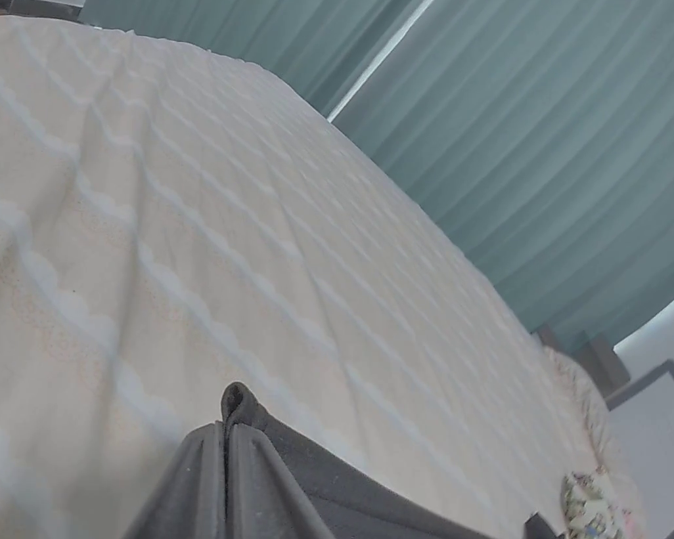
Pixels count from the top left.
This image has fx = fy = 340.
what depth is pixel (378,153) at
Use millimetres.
It's about 1490 millimetres away.
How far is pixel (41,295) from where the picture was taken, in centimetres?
Somewhere near 13.6 centimetres.
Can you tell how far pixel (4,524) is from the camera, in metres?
Pixel (4,524) sits about 0.070 metres away.
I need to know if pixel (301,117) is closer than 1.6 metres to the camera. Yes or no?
yes
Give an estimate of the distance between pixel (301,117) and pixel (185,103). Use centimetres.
About 49.5 centimetres, straight-line.
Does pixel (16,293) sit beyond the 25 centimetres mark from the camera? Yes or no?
no
